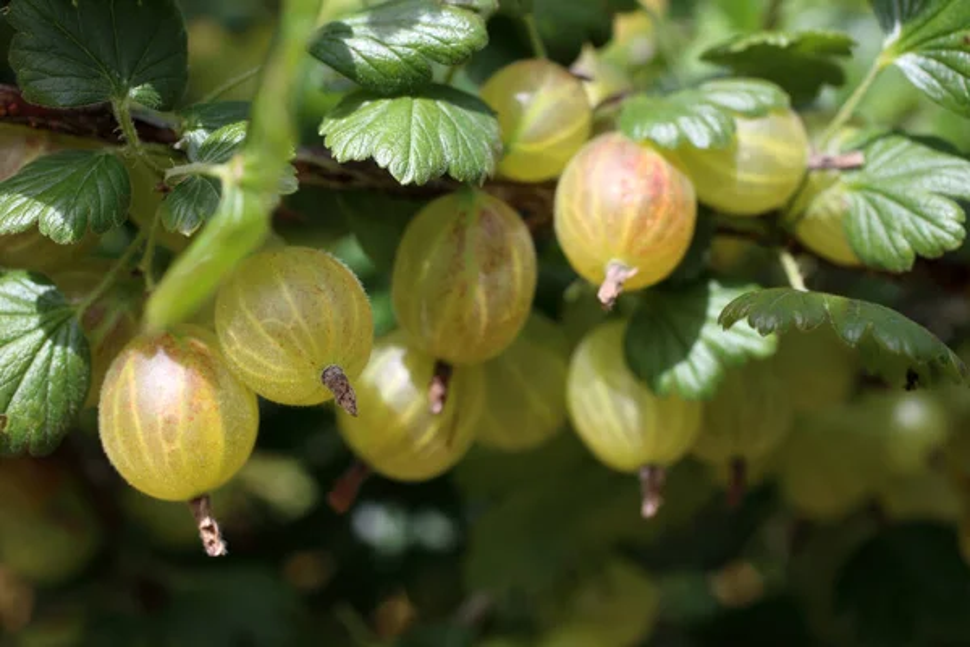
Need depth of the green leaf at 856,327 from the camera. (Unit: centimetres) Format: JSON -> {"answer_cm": 19.8}
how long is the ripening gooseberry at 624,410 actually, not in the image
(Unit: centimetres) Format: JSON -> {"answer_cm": 2.1}
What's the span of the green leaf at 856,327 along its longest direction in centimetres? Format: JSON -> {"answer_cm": 2.9}
